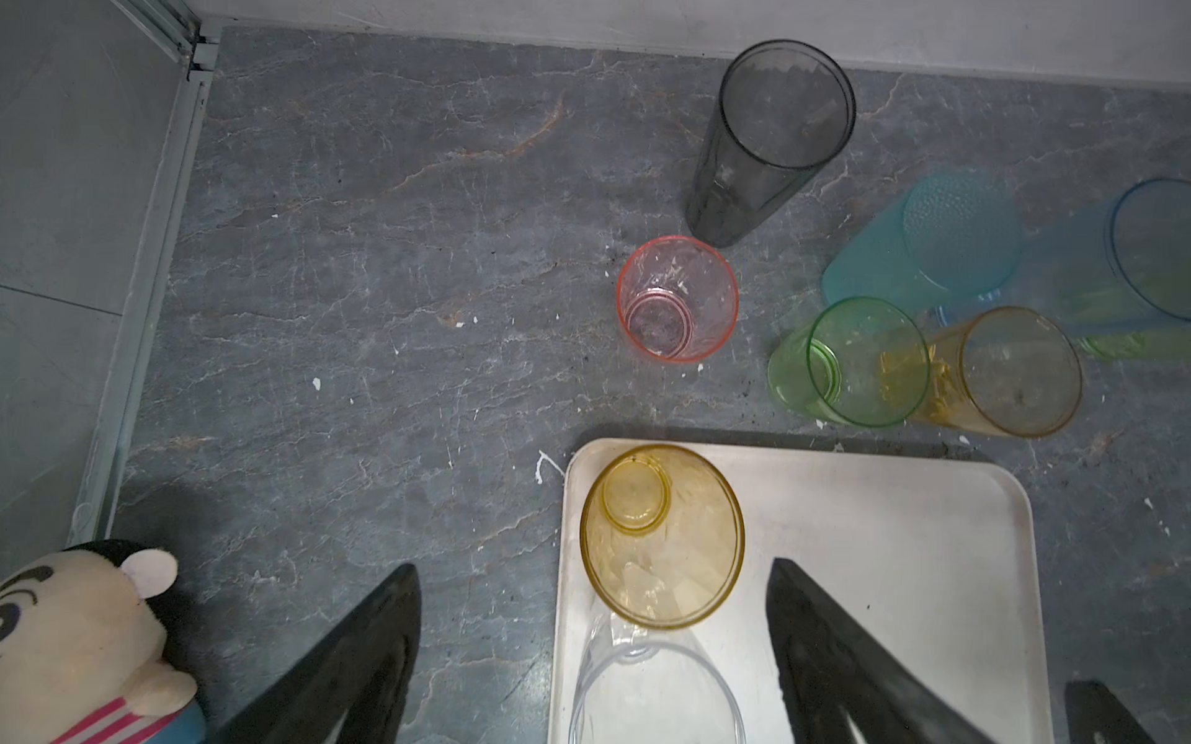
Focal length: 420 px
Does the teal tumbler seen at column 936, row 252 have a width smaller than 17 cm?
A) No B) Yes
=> B
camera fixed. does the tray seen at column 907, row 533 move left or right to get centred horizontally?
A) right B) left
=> B
